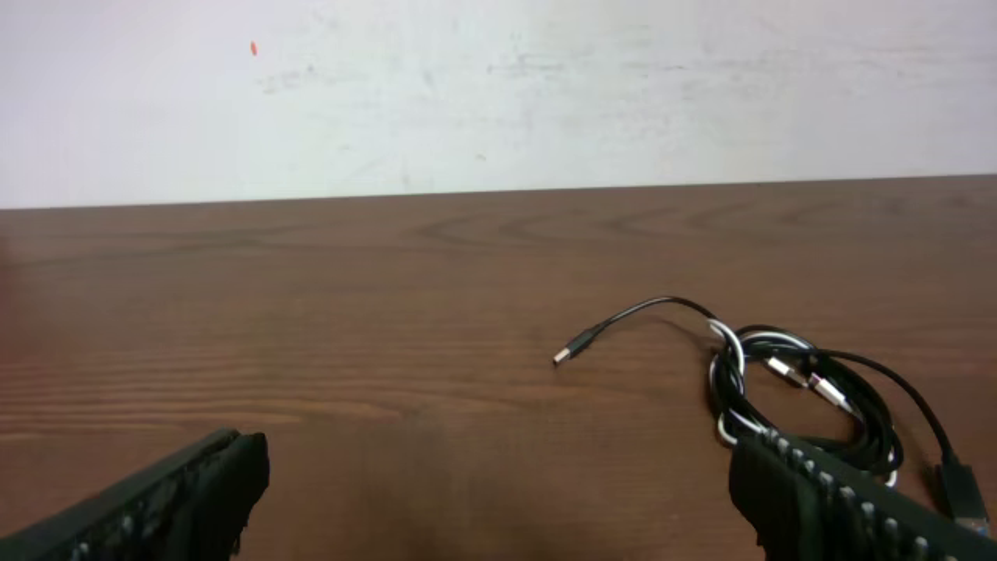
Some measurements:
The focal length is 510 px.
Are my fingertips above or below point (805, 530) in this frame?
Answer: above
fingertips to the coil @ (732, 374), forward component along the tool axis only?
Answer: 19.0 cm
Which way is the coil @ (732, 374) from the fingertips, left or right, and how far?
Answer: 14.6 cm right
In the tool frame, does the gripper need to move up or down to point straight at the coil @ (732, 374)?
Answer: down
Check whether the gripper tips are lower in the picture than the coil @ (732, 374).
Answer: yes
